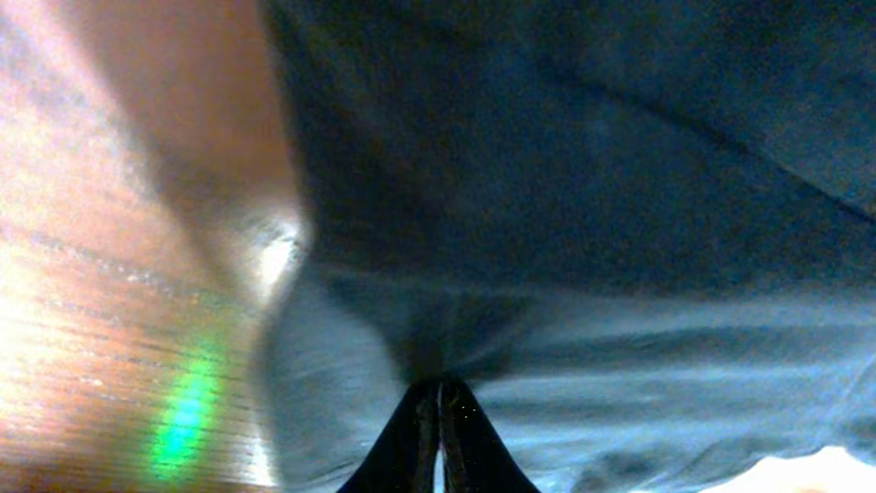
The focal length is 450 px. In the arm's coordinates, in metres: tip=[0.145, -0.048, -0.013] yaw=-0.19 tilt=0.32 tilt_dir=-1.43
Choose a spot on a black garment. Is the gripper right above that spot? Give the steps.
Black garment: at (591, 166)
Going straight down, the gripper lands at: (434, 383)
Error right in the image: about 0.023 m
Error up in the image: about 0.054 m
Image right, in the arm's axes = (cos(yaw), sin(yaw)) = (cos(-0.19), sin(-0.19)) = (0.982, -0.189)
Image up, in the arm's axes = (-sin(yaw), cos(yaw)) = (0.189, 0.982)
Move = error right * image right + error up * image up = 0.023 * (0.982, -0.189) + 0.054 * (0.189, 0.982) = (0.033, 0.049) m
New position = tip + move = (0.145, -0.048) + (0.033, 0.049) = (0.178, 0.001) m
Length of the move = sqrt(0.033^2 + 0.049^2) = 0.059 m
Lined up (within 0.02 m)? 0.059 >= 0.02, so no
